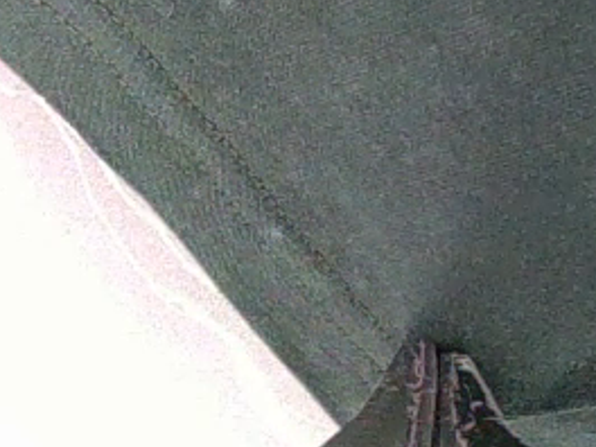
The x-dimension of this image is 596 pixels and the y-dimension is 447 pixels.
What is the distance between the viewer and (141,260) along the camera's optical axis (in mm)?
193

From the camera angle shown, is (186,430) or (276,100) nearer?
(276,100)

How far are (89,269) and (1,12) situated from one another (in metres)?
0.07

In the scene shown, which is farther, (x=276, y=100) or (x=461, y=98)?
(x=276, y=100)

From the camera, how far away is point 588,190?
112 mm

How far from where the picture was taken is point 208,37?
0.14 metres

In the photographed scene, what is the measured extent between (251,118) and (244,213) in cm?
1.9

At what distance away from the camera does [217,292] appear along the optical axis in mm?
182

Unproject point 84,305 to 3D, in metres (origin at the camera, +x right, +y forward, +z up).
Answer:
(-0.050, 0.221, -0.020)

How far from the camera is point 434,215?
12.9 centimetres

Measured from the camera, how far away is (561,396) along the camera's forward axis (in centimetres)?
13.8

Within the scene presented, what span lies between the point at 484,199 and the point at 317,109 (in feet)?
0.09

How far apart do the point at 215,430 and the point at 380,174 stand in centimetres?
11.0

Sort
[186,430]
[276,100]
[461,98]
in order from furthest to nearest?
1. [186,430]
2. [276,100]
3. [461,98]

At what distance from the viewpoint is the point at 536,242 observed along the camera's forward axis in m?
0.12

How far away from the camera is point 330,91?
0.13 m

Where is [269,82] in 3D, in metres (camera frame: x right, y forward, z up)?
(-0.004, 0.134, 0.021)

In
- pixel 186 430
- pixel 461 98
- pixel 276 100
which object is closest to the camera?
pixel 461 98

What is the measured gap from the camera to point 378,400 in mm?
115

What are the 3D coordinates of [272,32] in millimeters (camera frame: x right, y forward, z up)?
(-3, 128, 27)

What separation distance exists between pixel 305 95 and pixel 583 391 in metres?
0.06

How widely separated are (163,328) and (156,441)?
55mm
